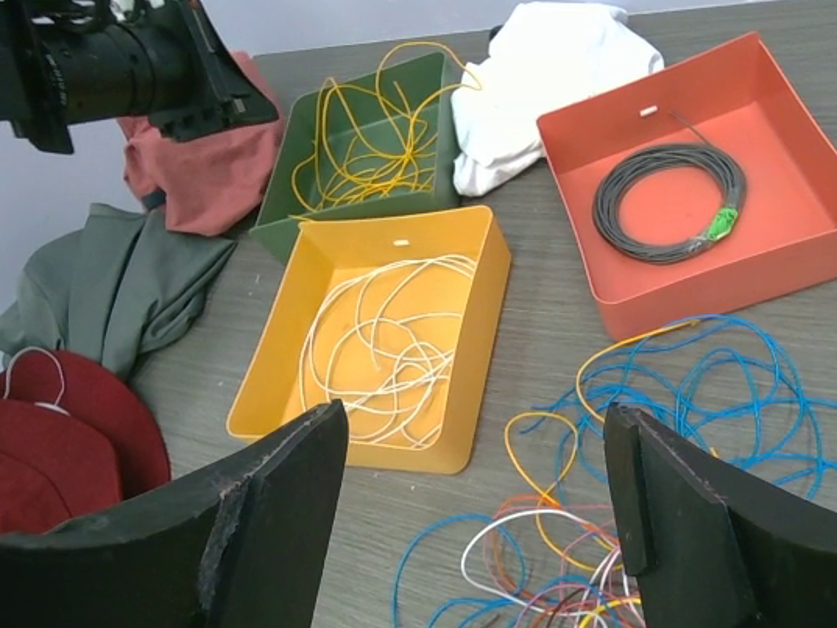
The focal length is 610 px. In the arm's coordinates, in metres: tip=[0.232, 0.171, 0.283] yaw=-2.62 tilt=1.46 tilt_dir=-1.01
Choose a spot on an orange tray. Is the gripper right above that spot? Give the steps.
Orange tray: pixel (731, 273)
Spot straight below the gripper: (639, 610)
Gap right in the picture: about 0.092 m
Gap up in the picture: about 0.188 m
Picture right, in the arm's axes = (cos(yaw), sin(yaw)) = (cos(-2.62), sin(-2.62)) = (-0.867, -0.498)
Picture up, in the arm's axes = (-sin(yaw), cos(yaw)) = (0.498, -0.867)
Move = gap right * picture right + gap up * picture up = 0.092 * (-0.867, -0.498) + 0.188 * (0.498, -0.867) = (0.014, -0.209) m
New position = tip + move = (0.232, 0.171) + (0.014, -0.209) = (0.246, -0.038) m
Distance to move = sqrt(0.014^2 + (-0.209)^2) = 0.209 m
Lined up (within 0.02 m)? 0.209 >= 0.02, so no
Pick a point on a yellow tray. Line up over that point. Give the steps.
Yellow tray: pixel (334, 253)
Spot straight below the gripper: (639, 610)
Gap right in the picture: about -0.230 m
Gap up in the picture: about 0.313 m
Picture right, in the arm's axes = (cos(yaw), sin(yaw)) = (cos(-2.62), sin(-2.62)) = (-0.867, -0.498)
Picture up, in the arm's axes = (-sin(yaw), cos(yaw)) = (0.498, -0.867)
Move = gap right * picture right + gap up * picture up = -0.230 * (-0.867, -0.498) + 0.313 * (0.498, -0.867) = (0.355, -0.157) m
New position = tip + move = (0.232, 0.171) + (0.355, -0.157) = (0.587, 0.014) m
Distance to move = sqrt(0.355^2 + (-0.157)^2) = 0.388 m
Lined up already (within 0.02 m)? 0.388 >= 0.02, so no
